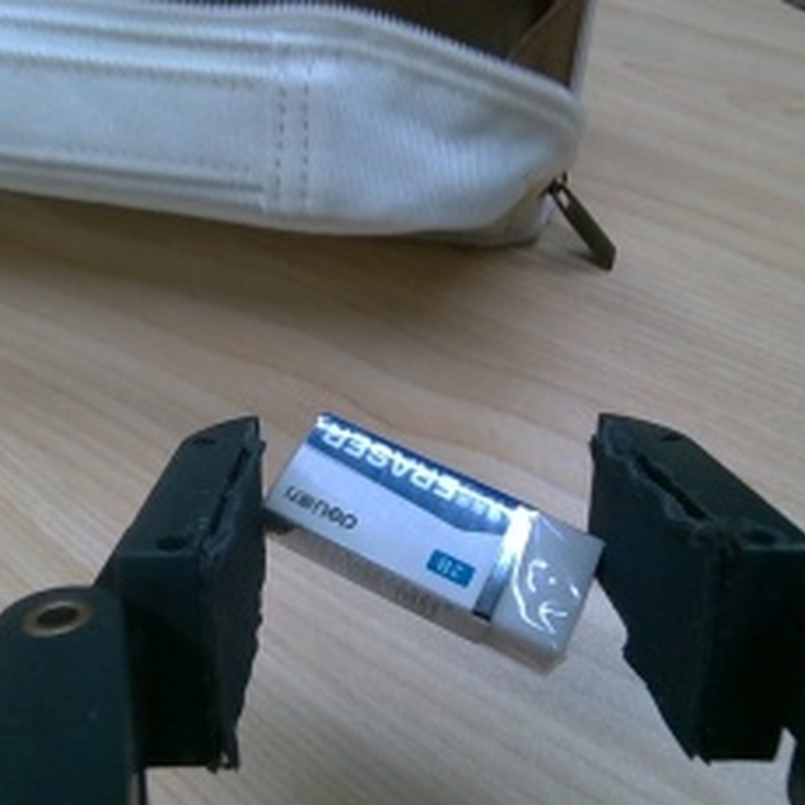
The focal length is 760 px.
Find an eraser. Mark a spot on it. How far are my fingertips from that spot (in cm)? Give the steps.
Where the fingertips would meet: pixel (422, 464), depth ≈ 11.2 cm
Eraser: pixel (383, 516), depth ≈ 8.5 cm
Ahead = object depth − fingertip depth = 8.5 − 11.2 = -2.7 cm
Right of the fingertips ≈ -0.7 cm
Down from the fingertips ≈ 0.4 cm
Total distance = √(ahead² + right² + down²) = √((-2.7)² + (-0.7)² + 0.4²) = 2.8 cm
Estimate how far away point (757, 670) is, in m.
0.071
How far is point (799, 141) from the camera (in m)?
0.251
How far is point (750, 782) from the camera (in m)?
0.136
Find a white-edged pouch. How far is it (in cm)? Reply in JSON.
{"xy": [355, 117], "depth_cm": 13.5}
